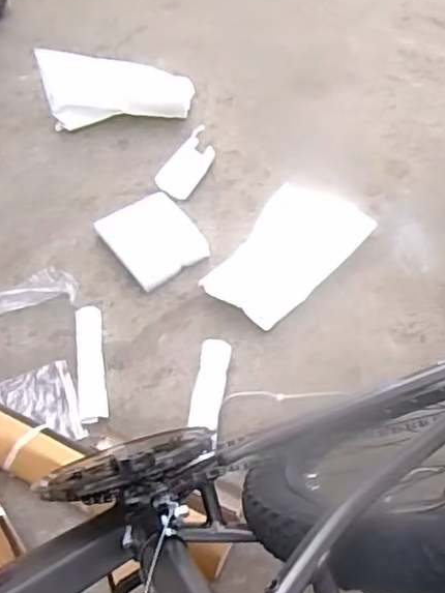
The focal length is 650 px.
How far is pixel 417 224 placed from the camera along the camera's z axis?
124.7cm

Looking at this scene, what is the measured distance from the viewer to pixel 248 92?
1.462 meters

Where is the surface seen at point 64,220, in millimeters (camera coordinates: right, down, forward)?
(-302, -144, 1312)

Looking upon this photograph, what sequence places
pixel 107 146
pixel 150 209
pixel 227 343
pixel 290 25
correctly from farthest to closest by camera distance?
pixel 290 25 → pixel 107 146 → pixel 150 209 → pixel 227 343

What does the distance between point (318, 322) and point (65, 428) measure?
45.6 centimetres

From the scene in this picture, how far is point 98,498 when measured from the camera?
611 millimetres

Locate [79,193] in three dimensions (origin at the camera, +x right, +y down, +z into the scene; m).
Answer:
(-0.282, -0.204, 1.348)

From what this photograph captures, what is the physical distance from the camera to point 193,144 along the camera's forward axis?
1345mm

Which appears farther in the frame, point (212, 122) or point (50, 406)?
point (212, 122)

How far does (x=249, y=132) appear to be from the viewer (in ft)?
4.591

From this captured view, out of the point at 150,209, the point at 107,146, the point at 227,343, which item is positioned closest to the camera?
the point at 227,343

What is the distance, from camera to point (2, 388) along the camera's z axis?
1.122 meters

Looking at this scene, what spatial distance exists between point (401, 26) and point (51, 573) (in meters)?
1.437

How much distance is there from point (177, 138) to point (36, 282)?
1.452 ft

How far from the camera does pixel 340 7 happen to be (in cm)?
157.0

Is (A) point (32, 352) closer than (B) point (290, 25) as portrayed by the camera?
Yes

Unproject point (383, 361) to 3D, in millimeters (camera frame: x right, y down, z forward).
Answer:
(280, 114, 1090)

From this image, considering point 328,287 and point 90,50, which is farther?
point 90,50

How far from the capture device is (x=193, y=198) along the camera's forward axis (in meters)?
1.303

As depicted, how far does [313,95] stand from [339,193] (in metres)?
0.273

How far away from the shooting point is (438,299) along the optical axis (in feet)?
3.787

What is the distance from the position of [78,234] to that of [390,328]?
62.3 cm

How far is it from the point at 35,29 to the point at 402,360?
1188 mm
